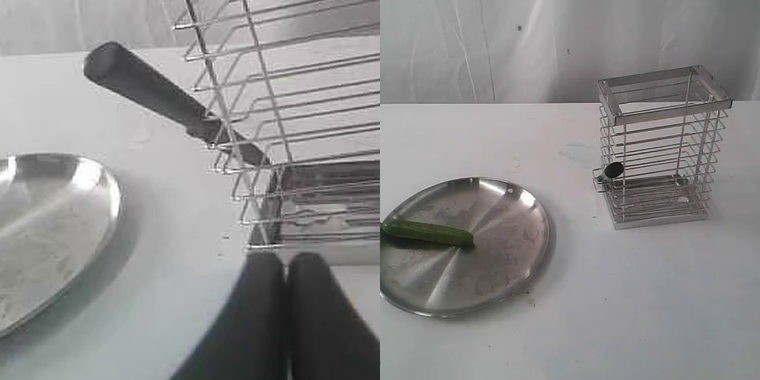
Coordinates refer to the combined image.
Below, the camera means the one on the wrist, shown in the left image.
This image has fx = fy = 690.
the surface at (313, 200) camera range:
513 millimeters
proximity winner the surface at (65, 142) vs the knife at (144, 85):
the knife at (144, 85)
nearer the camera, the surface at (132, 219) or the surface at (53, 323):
the surface at (53, 323)
